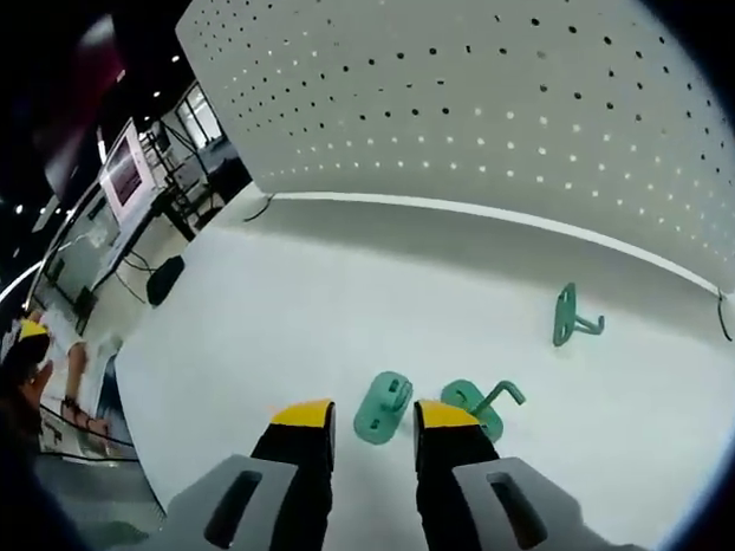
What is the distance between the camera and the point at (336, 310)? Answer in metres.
about 0.195 metres

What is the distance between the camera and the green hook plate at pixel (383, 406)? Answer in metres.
about 0.130 metres

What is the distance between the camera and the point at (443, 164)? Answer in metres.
about 0.198 metres

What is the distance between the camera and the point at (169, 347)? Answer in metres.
about 0.234 metres

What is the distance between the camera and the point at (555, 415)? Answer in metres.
about 0.096 metres

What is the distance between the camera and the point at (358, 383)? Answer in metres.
about 0.151 metres

